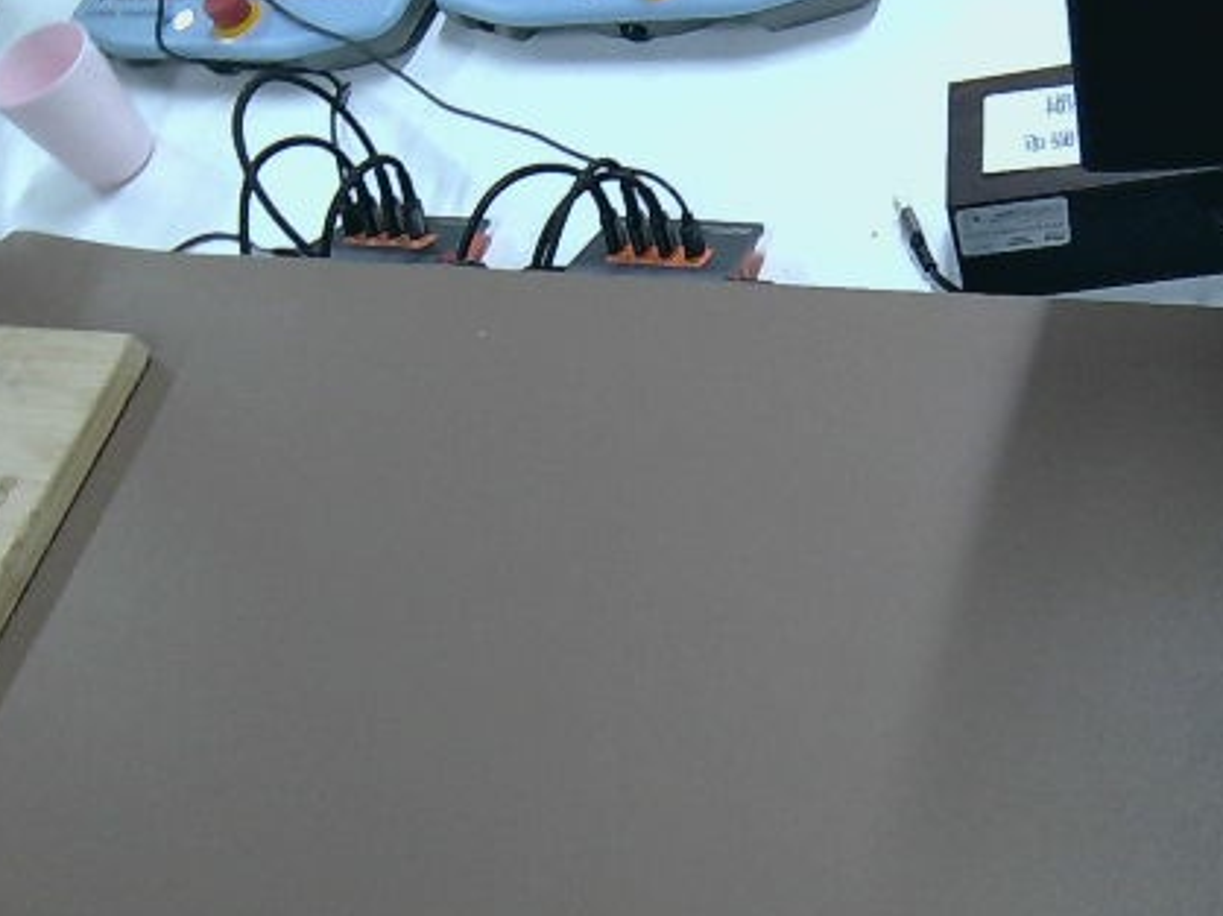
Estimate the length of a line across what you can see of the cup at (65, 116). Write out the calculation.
Real size ~ 6.7 cm
Edges: (38, 144), (112, 69)
Apparent size = sqrt((112 - 38)**2 + (144 - 69)**2) = 105 px
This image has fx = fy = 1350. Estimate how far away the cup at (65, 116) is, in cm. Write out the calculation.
Depth = focal length * real size / apparent size = 1350 * 6.7 / 105 = 86.1 cm
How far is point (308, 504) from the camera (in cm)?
58.5
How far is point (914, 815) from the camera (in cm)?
44.7
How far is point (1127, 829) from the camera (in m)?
0.427
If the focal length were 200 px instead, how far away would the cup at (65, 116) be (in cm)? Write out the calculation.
Depth = focal length * real size / apparent size = 200 * 6.7 / 105 = 12.8 cm
